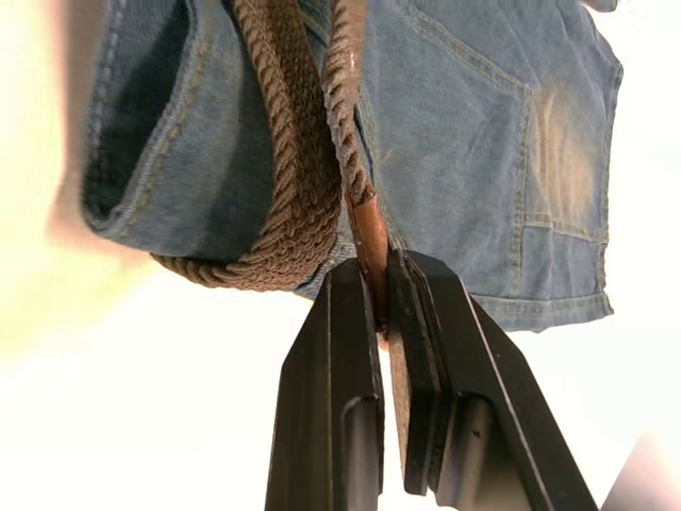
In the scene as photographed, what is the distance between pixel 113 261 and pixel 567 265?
359mm

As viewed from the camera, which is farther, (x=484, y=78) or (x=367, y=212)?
(x=484, y=78)

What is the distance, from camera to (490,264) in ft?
0.916

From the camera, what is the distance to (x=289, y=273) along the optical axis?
4.63 inches

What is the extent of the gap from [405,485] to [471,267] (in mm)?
211

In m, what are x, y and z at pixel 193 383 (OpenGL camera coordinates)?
(-0.047, -0.042, -0.134)

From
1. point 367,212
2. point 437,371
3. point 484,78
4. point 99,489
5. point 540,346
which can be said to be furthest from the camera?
point 540,346

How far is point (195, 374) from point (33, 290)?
0.052 meters

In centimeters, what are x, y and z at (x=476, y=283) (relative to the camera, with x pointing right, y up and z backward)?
(8.8, -2.1, -27.3)

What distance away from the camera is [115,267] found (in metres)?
0.116

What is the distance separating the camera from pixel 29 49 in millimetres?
100

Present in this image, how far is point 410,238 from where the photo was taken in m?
0.223

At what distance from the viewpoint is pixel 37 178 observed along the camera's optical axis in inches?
4.04

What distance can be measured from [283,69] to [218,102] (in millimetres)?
19

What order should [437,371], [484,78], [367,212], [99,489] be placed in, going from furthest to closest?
[484,78] > [99,489] > [367,212] > [437,371]

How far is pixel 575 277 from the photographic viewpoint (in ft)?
1.237

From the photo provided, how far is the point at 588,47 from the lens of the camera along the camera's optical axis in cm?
37.9

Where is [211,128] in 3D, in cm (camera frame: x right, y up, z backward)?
(-3.3, 3.1, -10.5)

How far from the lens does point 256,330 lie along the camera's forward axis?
14.9 centimetres

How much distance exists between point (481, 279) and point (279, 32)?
212mm

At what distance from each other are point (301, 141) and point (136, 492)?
11.3cm

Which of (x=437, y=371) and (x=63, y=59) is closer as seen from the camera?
(x=437, y=371)

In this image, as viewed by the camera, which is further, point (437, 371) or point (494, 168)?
point (494, 168)
